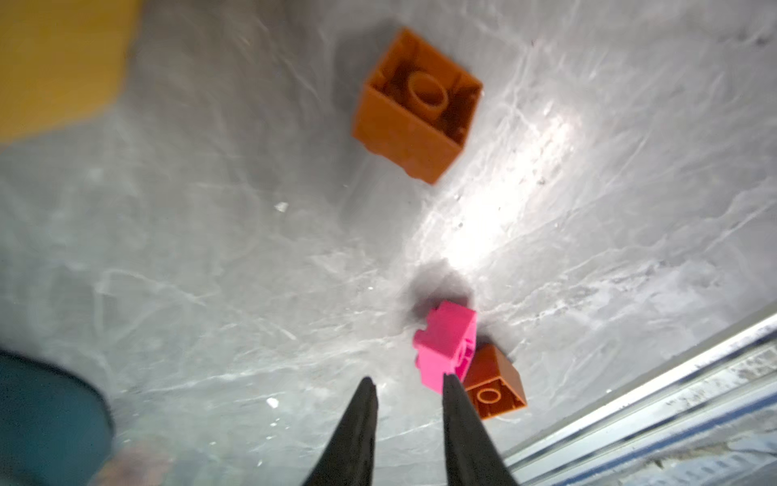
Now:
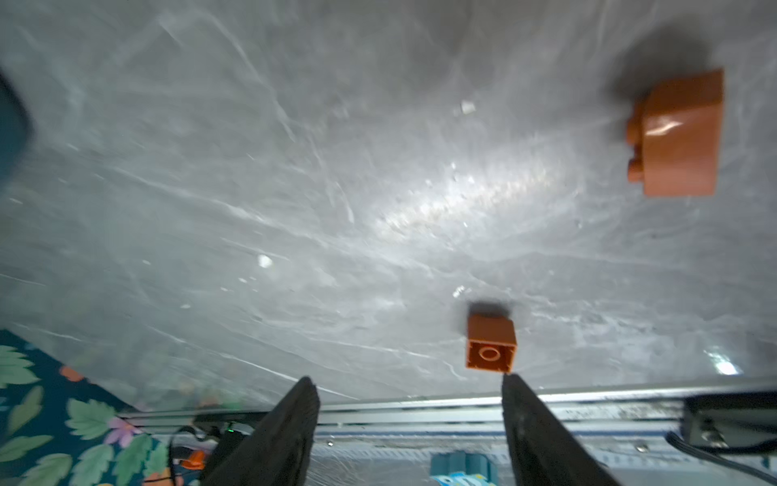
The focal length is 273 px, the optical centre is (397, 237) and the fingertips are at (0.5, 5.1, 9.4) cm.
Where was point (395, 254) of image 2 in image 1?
[348, 344]
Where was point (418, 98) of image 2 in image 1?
[247, 225]
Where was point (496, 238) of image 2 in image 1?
[406, 281]
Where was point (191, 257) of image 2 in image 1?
[232, 425]
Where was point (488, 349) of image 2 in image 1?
[483, 392]
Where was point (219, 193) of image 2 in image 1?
[207, 371]
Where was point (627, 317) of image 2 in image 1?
[614, 270]
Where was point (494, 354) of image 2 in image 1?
[494, 394]
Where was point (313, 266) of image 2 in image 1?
[304, 387]
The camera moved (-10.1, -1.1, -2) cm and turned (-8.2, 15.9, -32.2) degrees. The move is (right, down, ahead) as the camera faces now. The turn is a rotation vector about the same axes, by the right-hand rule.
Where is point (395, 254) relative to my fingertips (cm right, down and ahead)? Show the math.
Same point in image 1: (348, 344)
Lens distortion: small
Corrected for the turn = (348, 344) rotated by (8.2, -15.9, 32.2) degrees = (226, 246)
Shift in x = 226 - 395 = -169 px
Pixels from centre = 226 - 397 = -171 px
Depth = (focal length · move right - pixels from centre · move ahead) / shift = (273 · (-10.1) - (-171) · (-2)) / (-169) = (-2757.3 - 342) / (-169) = -3099.3 / (-169) = 18.3 cm
Right of the camera = (x - centre x) · depth / focal length = (395 - 397) · 18.3 / 273 = -0.1 cm
Down from the camera = (y - centre y) · depth / focal length = (254 - 237) · 18.3 / 273 = 1.1 cm
Offset = (right, down, depth) - fingertips = (-0.1, 1.1, 18.3) - (0.5, 5.1, 9.4) = (-0.6, -4.0, 8.9) cm
Is that point where the fingertips would close? no
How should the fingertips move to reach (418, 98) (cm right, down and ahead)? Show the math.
Same point in image 1: (247, 225)
Lens distortion: small
Corrected for the turn = (247, 225) rotated by (8.2, -15.9, 32.2) degrees = (175, 56)
Shift in x = 175 - 418 = -243 px
Pixels from centre = 175 - 397 = -222 px
Depth = (focal length · move right - pixels from centre · move ahead) / shift = (273 · (-10.1) - (-222) · (-2)) / (-243) = (-2757.3 - 444) / (-243) = -3201.3 / (-243) = 13.2 cm
Right of the camera ≈ 1.0 cm
Down from the camera ≈ -6.3 cm
Offset = (right, down, depth) - fingertips = (1.0, -6.3, 13.2) - (0.5, 5.1, 9.4) = (0.5, -11.4, 3.8) cm
Is that point where the fingertips would close? no
